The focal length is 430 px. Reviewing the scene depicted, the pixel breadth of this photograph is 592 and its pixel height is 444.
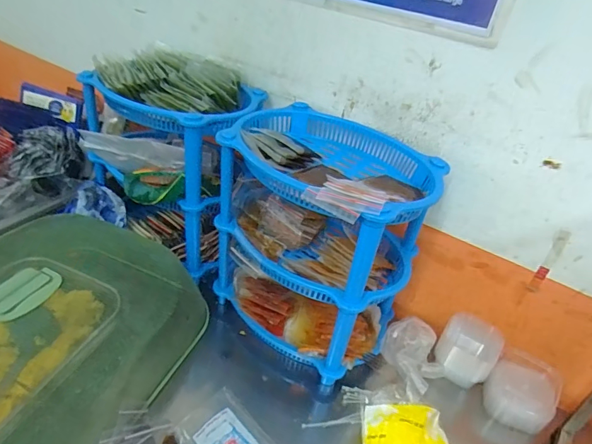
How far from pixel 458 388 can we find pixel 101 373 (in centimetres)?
53.0

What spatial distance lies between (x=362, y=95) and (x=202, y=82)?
0.801ft

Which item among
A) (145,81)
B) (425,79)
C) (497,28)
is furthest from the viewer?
(145,81)

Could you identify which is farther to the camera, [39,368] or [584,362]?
[584,362]

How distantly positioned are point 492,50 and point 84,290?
0.64 meters

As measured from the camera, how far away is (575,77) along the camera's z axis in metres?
0.49

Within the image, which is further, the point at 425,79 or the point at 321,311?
the point at 321,311

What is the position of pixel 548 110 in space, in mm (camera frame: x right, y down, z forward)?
(291, -129, 515)

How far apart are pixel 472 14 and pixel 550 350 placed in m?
0.48

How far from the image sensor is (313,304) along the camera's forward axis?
0.72 meters

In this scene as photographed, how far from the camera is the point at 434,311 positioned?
717 millimetres

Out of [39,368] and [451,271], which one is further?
[451,271]

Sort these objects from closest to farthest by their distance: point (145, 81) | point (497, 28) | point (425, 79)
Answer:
point (497, 28), point (425, 79), point (145, 81)

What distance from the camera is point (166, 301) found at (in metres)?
0.56

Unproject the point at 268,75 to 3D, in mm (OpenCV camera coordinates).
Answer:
(-46, -239, 699)

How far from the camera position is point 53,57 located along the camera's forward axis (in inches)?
49.78

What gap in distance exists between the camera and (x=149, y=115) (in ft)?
2.12

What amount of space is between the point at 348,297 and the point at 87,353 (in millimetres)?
364

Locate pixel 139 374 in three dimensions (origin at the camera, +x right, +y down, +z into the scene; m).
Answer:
(-0.205, 0.200, 0.554)

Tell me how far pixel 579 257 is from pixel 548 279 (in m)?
0.05

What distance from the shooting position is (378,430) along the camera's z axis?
21.00 inches

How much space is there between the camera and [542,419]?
2.023 ft

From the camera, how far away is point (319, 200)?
1.529ft
